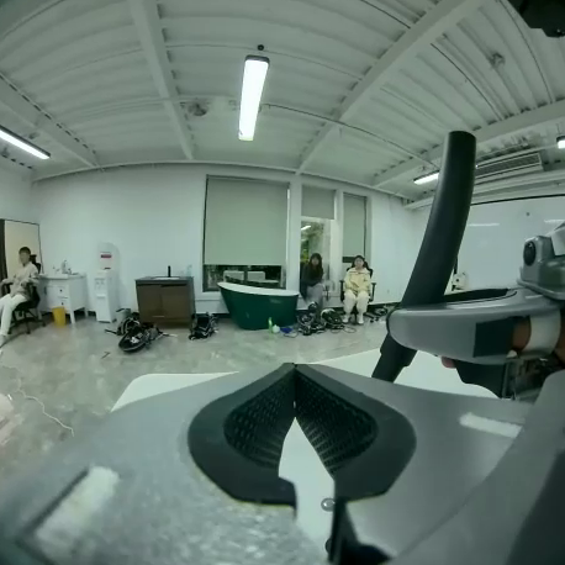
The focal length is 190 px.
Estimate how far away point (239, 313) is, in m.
2.504
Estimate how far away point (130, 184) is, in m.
2.348
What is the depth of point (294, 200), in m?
3.260
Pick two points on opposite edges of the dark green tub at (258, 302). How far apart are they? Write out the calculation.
True size: about 100.3 cm
Edges: (226, 304), (294, 313)
Size in pixels = sqrt((294 - 226)^2 + (313 - 304)^2) = 69 px
